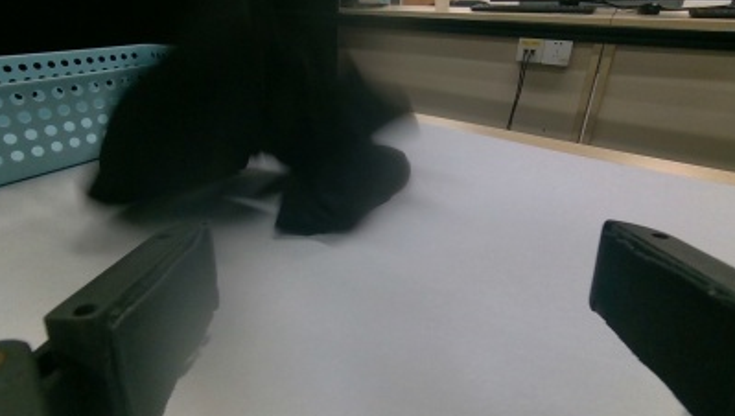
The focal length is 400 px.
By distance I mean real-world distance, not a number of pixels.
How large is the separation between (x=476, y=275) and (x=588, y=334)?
0.217 feet

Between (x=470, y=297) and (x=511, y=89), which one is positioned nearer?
(x=470, y=297)

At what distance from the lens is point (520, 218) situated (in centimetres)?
30.1

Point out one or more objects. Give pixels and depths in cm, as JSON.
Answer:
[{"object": "cloth", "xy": [271, 126], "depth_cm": 28.4}, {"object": "basket", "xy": [43, 105], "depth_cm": 35.0}]

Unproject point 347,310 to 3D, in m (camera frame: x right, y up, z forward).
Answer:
(-0.011, -0.056, 0.218)

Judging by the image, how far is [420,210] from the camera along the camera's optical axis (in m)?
0.311

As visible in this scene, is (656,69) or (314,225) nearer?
(314,225)

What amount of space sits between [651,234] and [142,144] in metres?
0.284

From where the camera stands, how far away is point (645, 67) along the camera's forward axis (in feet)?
4.040

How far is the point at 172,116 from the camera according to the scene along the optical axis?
0.853ft

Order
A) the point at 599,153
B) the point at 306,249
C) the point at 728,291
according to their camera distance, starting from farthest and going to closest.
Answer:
the point at 599,153 > the point at 306,249 > the point at 728,291

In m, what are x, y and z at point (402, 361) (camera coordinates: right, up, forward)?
(0.016, -0.072, 0.188)

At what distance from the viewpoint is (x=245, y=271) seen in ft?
0.813

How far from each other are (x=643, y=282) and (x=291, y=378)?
149 mm

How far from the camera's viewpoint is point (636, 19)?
1.154 m

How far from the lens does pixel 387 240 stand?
27.6cm

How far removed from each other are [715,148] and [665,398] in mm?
1450

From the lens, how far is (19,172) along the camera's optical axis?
352 mm
